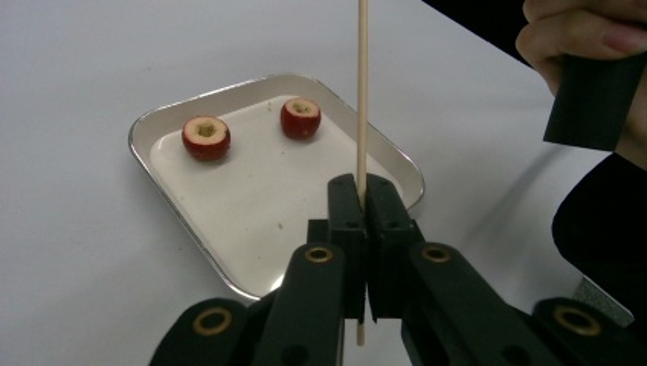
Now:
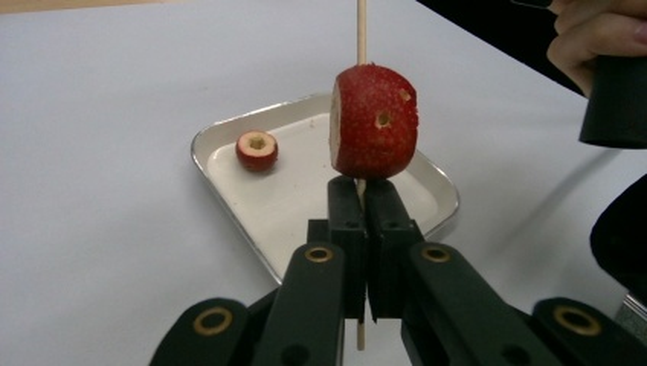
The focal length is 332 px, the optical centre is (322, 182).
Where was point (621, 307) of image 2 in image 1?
[579, 288]
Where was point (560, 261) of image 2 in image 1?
[524, 245]
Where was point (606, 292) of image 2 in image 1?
[566, 273]
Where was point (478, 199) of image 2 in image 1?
[444, 184]
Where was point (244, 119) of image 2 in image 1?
[192, 103]
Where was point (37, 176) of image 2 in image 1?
out of view
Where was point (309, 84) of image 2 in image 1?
[266, 64]
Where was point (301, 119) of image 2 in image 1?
[257, 102]
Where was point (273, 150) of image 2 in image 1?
[225, 137]
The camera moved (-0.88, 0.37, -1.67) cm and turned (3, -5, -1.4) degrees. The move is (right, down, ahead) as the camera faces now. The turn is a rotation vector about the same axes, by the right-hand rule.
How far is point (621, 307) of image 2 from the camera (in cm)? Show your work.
In image 1: (579, 288)
Lens distortion: small
Without the rotation = (579, 288) rotated by (-3, 5, 1.4) degrees = (632, 324)
Shift in y = 324 - 307 = 17 px
Pixels from centre = 324 - 182 = 142 px
Depth = (focal length * move down - pixels from centre * move ahead) / shift = (332 * 0.37 - 142 * (-1.67)) / 17 = (122.84 - (-237.14)) / 17 = 359.98 / 17 = 21.2 cm
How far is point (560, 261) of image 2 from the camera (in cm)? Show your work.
In image 1: (524, 245)
Lens distortion: small
Without the rotation = (524, 245) rotated by (-3, 5, 1.4) degrees = (567, 273)
Shift in y = 273 - 261 = 12 px
Pixels from centre = 273 - 182 = 91 px
Depth = (focal length * move down - pixels from centre * move ahead) / shift = (332 * 0.37 - 91 * (-1.67)) / 12 = (122.84 - (-151.97)) / 12 = 274.81 / 12 = 22.9 cm
